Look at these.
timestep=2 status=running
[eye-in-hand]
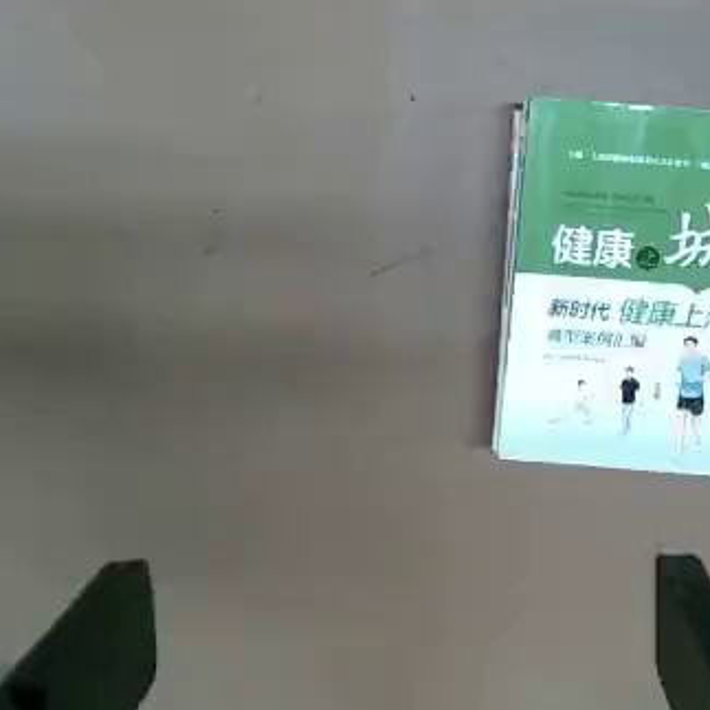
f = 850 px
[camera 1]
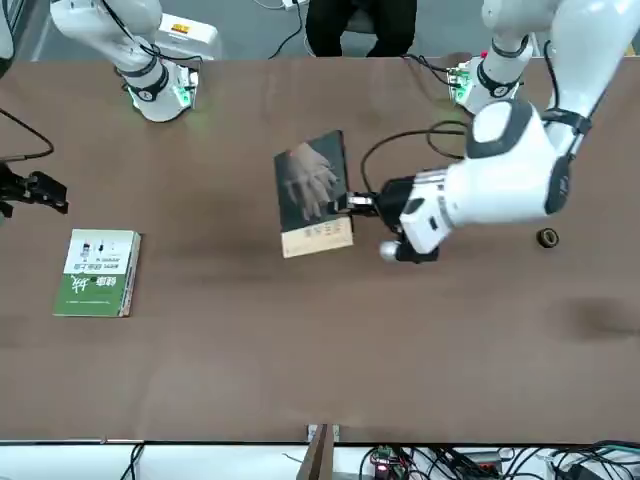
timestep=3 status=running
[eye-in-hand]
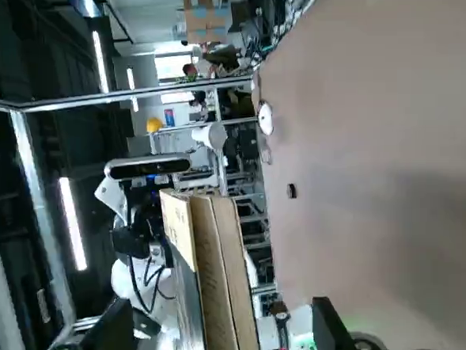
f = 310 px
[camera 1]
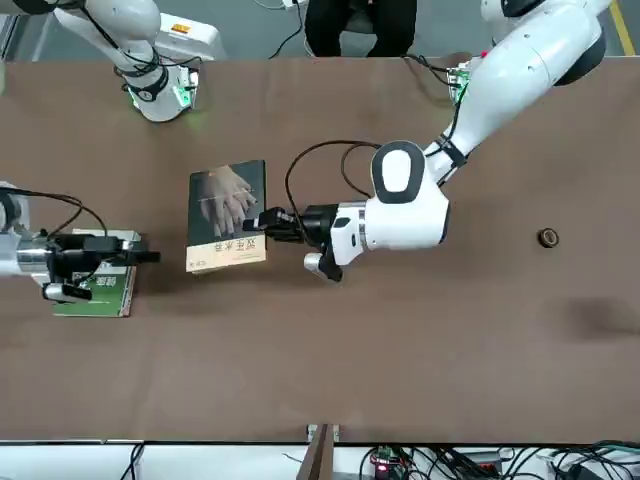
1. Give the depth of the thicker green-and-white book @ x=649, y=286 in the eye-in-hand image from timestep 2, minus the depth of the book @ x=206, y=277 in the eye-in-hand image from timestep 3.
12.4 in
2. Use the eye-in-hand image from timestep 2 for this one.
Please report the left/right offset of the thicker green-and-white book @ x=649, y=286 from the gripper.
right 5.2 in
